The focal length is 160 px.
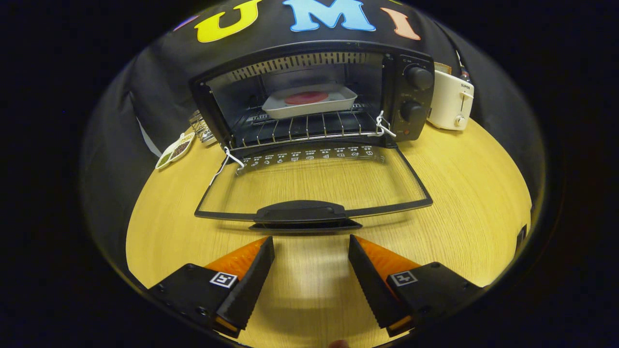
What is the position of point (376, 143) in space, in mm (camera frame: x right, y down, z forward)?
(93, -63, 218)

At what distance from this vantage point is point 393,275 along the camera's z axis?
0.066 meters

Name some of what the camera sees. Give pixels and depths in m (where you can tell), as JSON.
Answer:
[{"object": "white tray", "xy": [309, 100]}, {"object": "wire rack", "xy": [309, 126]}, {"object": "wooden table", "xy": [474, 193]}, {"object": "black toaster oven", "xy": [411, 92], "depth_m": 0.136}, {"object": "white toaster", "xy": [452, 100]}]

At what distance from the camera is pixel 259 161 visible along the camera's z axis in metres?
0.232

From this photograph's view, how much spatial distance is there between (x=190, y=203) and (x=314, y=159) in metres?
0.221

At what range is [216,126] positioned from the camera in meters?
0.182

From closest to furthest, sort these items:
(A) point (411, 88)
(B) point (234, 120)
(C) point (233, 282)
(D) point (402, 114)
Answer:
(C) point (233, 282), (A) point (411, 88), (D) point (402, 114), (B) point (234, 120)

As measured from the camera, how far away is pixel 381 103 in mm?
165

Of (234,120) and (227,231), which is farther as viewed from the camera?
(234,120)

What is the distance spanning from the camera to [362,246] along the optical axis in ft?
0.394

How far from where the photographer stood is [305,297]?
0.364 ft

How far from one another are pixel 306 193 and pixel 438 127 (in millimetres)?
318

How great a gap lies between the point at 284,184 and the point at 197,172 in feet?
0.636

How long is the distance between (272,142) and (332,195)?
0.120 m

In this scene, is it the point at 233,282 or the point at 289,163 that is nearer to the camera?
the point at 233,282

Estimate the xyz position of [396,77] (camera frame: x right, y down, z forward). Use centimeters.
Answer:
(9.4, -13.4, 12.3)

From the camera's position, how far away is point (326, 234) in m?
0.155

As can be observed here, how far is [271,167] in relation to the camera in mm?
221
